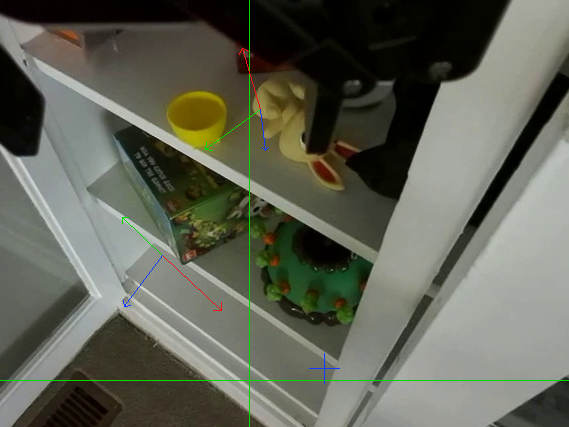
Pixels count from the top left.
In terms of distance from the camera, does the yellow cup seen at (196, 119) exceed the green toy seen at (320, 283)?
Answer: no
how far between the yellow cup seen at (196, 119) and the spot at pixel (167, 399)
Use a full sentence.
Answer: distance from the yellow cup seen at (196, 119) to the spot at pixel (167, 399) is roughly 76.3cm
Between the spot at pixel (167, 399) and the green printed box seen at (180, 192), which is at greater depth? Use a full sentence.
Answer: Between the spot at pixel (167, 399) and the green printed box seen at (180, 192), the object deeper in the scene is the spot at pixel (167, 399).
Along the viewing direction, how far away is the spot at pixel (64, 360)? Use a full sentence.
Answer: In camera coordinates, the spot at pixel (64, 360) has a depth of 104.2cm.
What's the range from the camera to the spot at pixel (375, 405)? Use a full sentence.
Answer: In this image, the depth of the spot at pixel (375, 405) is roughly 39.9cm.
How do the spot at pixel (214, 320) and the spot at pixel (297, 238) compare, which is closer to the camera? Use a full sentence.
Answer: In the comparison between the spot at pixel (214, 320) and the spot at pixel (297, 238), the closer to the camera is the spot at pixel (297, 238).
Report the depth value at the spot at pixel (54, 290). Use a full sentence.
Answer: Measured from the camera, the spot at pixel (54, 290) is 98.6cm away.
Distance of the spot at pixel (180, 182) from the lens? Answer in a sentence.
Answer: The camera's distance to the spot at pixel (180, 182) comes out to 68.3cm.
